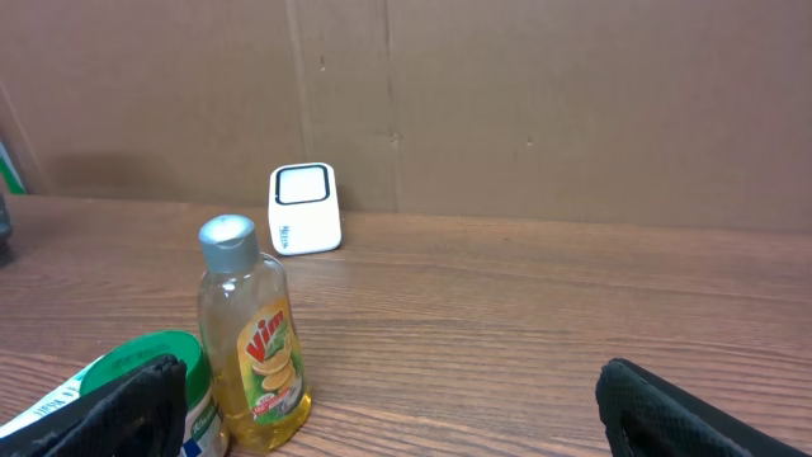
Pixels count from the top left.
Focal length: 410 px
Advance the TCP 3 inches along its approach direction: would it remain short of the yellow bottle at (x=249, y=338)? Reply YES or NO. YES.
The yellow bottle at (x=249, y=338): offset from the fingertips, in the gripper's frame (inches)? You'd move 3.7 inches to the left, 3.7 inches down and 4.9 inches forward.
